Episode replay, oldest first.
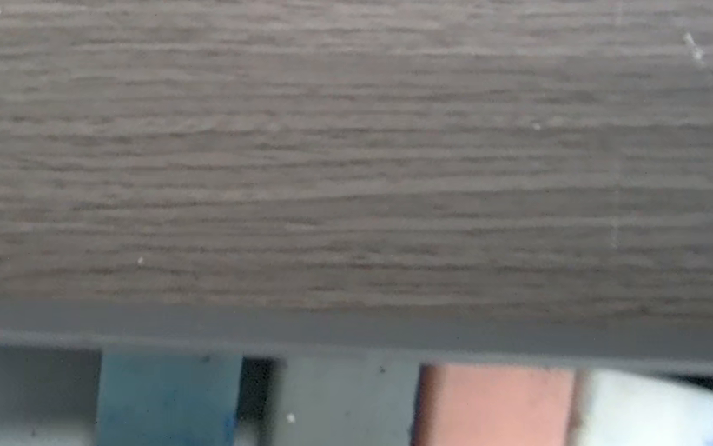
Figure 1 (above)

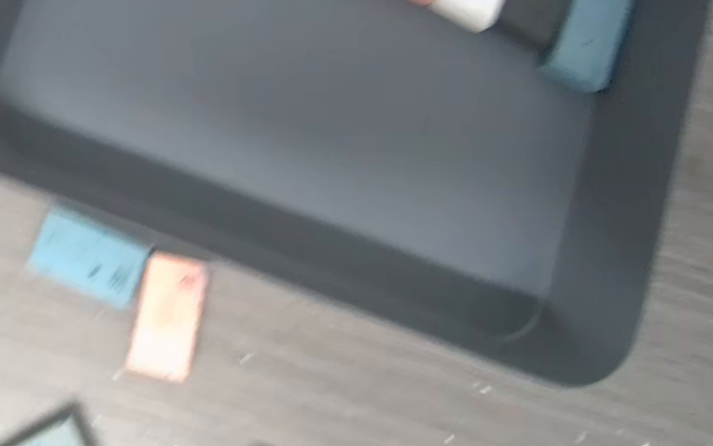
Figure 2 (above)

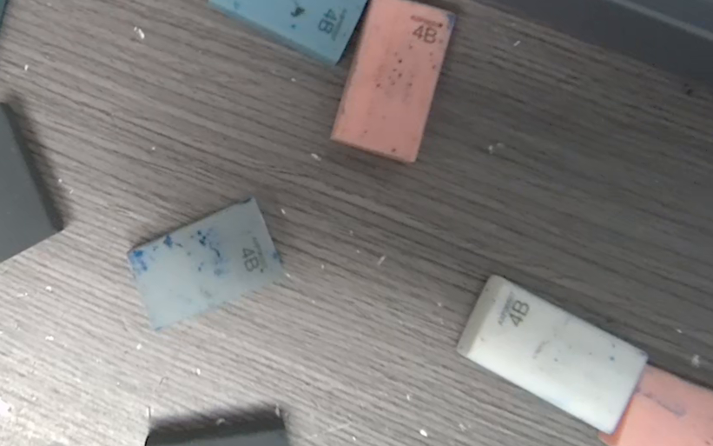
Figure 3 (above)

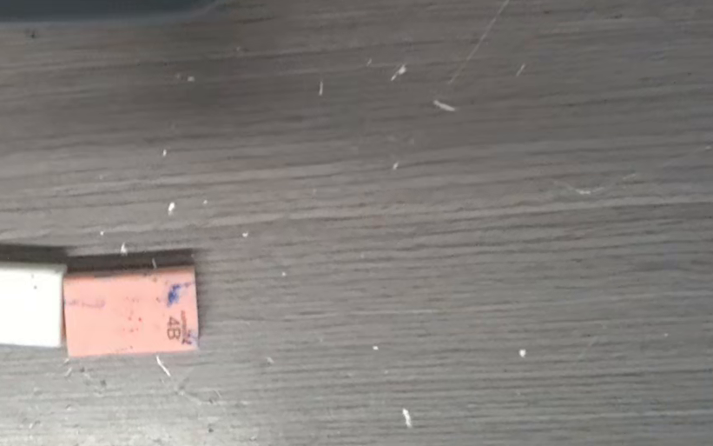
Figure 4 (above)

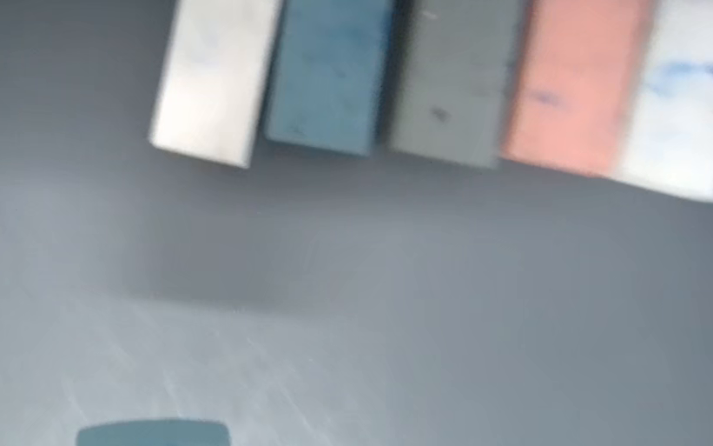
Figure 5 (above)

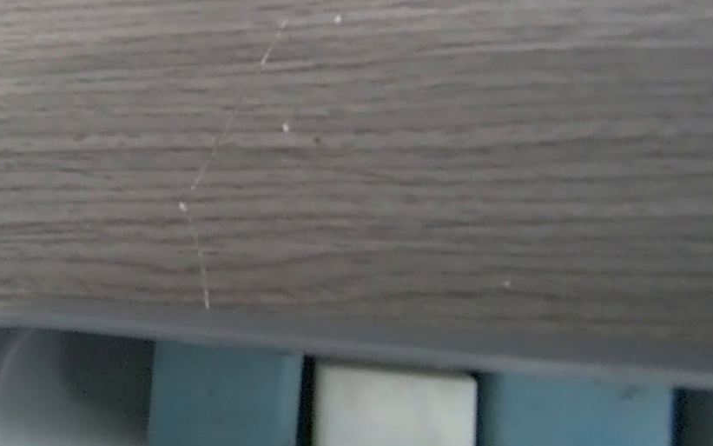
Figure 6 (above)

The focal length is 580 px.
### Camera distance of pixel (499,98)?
About 115 mm

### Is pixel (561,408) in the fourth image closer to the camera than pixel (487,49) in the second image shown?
Yes

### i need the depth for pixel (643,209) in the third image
About 213 mm

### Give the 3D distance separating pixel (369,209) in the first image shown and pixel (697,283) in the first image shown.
About 64 mm

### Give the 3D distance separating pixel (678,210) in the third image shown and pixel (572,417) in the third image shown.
About 66 mm

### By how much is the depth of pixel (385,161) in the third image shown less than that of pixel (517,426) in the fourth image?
30 mm

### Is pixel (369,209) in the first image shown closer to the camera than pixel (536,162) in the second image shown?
Yes

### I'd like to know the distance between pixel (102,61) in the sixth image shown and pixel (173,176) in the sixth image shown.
About 26 mm

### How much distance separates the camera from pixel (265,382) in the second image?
About 253 mm

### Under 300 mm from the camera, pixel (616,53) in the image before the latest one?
Yes

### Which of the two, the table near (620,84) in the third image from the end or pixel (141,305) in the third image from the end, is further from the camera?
The table near (620,84) in the third image from the end

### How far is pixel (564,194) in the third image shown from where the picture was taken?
About 208 mm

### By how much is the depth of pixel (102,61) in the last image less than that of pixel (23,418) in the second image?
117 mm

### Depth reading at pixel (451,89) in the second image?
About 278 mm

